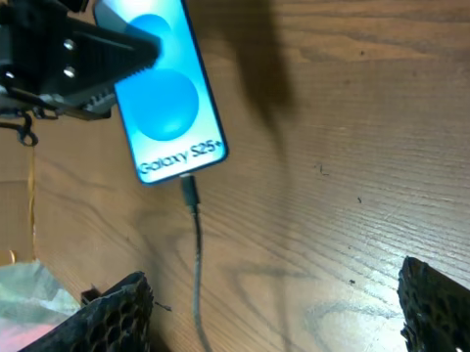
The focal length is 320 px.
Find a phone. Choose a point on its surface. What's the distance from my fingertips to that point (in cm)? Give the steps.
Where the fingertips would meet: pixel (263, 291), depth ≈ 9.5 cm
Phone: pixel (167, 109), depth ≈ 24.5 cm
Ahead = object depth - fingertip depth = 24.5 - 9.5 = 15.0 cm
Right of the fingertips ≈ -7.4 cm
Down from the fingertips ≈ -8.5 cm
Distance = √(ahead² + right² + down²) = √(15.0² + (-7.4)² + (-8.5)²) = 18.8 cm
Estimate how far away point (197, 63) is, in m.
0.24
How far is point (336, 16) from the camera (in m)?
0.25
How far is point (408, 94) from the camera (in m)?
0.22
